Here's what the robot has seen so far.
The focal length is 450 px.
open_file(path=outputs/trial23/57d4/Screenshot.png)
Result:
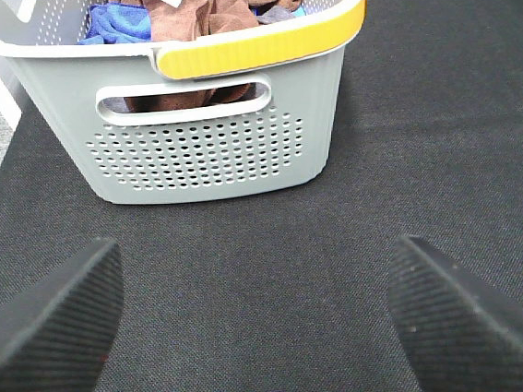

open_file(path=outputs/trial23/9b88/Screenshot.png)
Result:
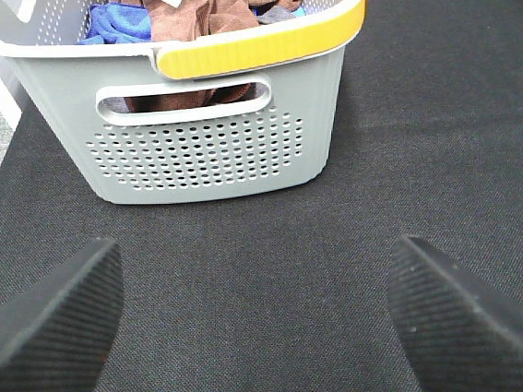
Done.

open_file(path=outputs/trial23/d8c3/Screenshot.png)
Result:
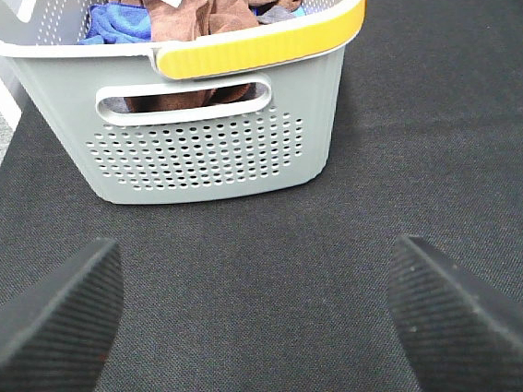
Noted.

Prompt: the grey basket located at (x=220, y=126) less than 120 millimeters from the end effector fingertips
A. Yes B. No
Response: B. No

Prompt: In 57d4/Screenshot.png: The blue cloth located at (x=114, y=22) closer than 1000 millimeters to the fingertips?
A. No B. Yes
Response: B. Yes

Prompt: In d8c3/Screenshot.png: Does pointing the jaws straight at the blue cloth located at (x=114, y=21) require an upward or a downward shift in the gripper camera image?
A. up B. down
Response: A. up

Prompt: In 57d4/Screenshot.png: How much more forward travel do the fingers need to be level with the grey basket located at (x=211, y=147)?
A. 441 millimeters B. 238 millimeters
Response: B. 238 millimeters

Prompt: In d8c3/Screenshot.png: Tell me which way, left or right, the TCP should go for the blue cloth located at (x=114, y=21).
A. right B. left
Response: B. left

